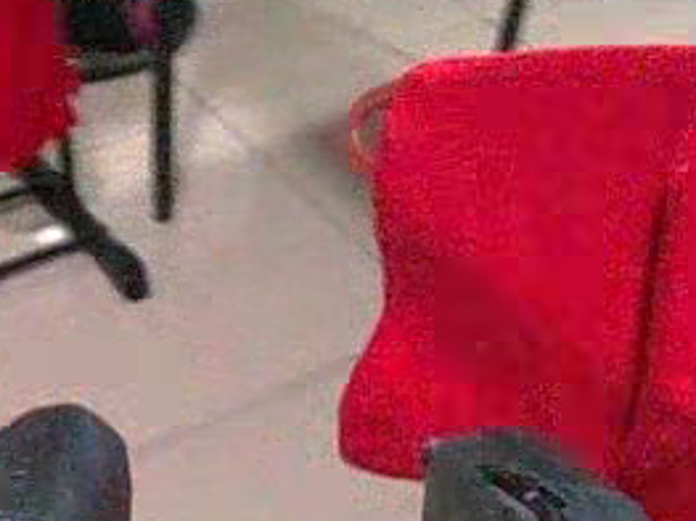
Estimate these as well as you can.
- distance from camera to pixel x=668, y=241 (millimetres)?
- 272 mm
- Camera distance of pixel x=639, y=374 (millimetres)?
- 285 mm
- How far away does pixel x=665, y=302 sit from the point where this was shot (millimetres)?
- 272 mm
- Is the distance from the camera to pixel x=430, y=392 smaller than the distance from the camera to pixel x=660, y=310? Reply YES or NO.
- NO
